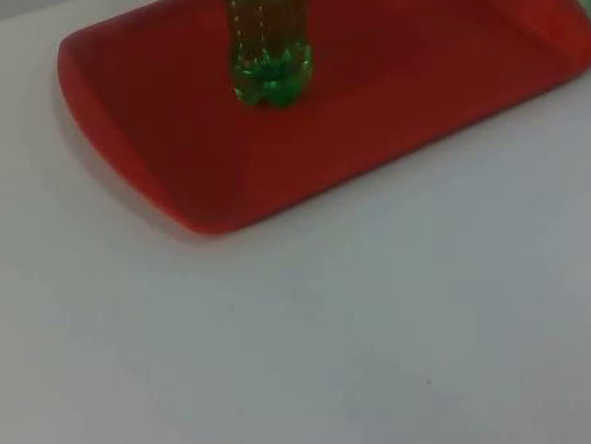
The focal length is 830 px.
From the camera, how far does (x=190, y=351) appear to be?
0.478m

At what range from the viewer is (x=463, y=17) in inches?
27.38

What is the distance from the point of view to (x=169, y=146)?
596 mm

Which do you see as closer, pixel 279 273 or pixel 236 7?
pixel 279 273

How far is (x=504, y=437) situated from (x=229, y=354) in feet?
0.512

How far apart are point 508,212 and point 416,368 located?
0.139m

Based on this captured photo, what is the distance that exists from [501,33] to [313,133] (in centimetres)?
18.6

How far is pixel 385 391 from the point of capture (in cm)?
45.7

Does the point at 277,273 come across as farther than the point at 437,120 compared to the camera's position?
No

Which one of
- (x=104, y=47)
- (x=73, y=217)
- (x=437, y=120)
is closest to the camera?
(x=73, y=217)

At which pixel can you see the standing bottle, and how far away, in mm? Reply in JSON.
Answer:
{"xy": [268, 26], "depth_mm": 575}

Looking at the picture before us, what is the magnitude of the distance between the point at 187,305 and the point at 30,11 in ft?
1.180

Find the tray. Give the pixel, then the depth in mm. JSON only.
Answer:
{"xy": [436, 53], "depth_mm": 663}

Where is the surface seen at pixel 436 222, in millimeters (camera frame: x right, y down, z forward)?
(91, 0, 546)

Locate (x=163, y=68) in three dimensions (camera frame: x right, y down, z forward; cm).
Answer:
(-10.3, -11.9, 65.9)

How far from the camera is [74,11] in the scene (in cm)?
72.7

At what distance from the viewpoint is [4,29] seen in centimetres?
71.3

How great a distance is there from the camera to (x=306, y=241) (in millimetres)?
537

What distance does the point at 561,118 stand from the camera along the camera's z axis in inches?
24.09
